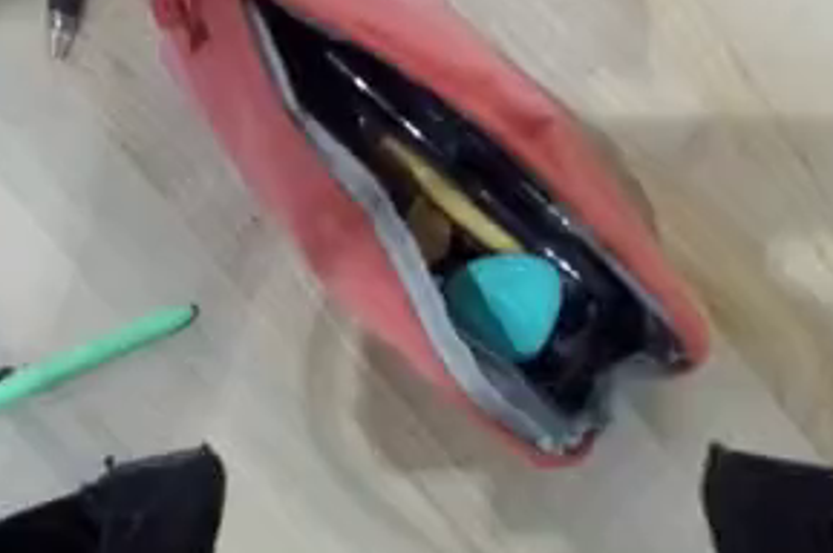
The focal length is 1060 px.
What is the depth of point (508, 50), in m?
0.392
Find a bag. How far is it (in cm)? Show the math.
Location: (347, 191)
Edges: (301, 247), (515, 63)
Size in pixels = sqrt((515 - 301)**2 + (247 - 63)**2) = 282 px
Physical size ~ 8.9 cm
Distance = focal length * physical size / size in pixels = 1060 * 8.9 / 282 = 33.5 cm
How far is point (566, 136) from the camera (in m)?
0.320
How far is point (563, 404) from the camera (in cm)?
37.5
